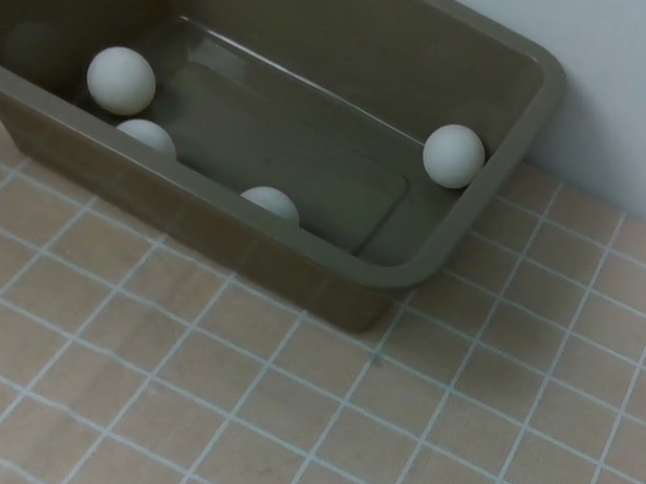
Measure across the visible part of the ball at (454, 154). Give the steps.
True span ≈ 3.8 cm
Opposite edges: (431, 178), (475, 134)
Apparent span = sqrt((475 - 431)^2 + (178 - 134)^2) = 62 px
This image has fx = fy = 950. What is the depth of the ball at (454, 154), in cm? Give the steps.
Depth = focal length * true span / apparent span = 950 * 3.8 / 62 = 58.2 cm
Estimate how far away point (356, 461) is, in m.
0.504
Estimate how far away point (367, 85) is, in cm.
63.2
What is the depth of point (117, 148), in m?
0.468
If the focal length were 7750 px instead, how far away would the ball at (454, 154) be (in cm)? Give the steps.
Depth = focal length * true span / apparent span = 7750 * 3.8 / 62 = 475.0 cm
